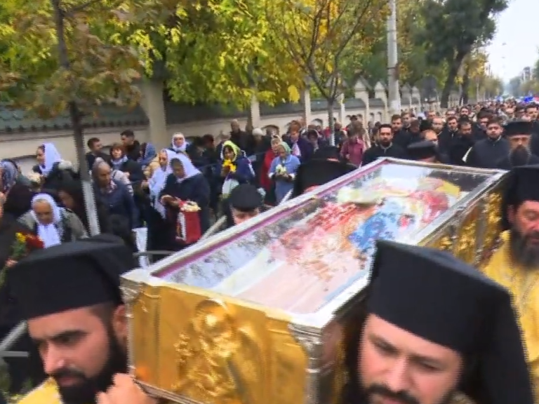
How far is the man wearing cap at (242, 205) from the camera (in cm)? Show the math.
Edges: (240, 184), (240, 223)
Actual size ≈ 29.9 cm
Size in the image = 223 - 184 = 39 px
Focal length ≈ 630 px
Depth = focal length * actual size / size in the image = 630 * 29.9 / 39 = 483.0 cm
